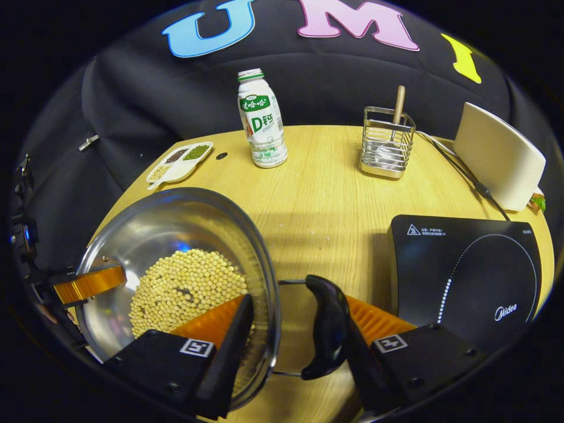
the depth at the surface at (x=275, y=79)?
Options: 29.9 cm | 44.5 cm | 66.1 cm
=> 44.5 cm
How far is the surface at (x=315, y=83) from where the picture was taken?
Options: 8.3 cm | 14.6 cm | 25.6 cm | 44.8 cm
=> 44.8 cm
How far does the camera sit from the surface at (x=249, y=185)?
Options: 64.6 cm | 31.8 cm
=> 31.8 cm
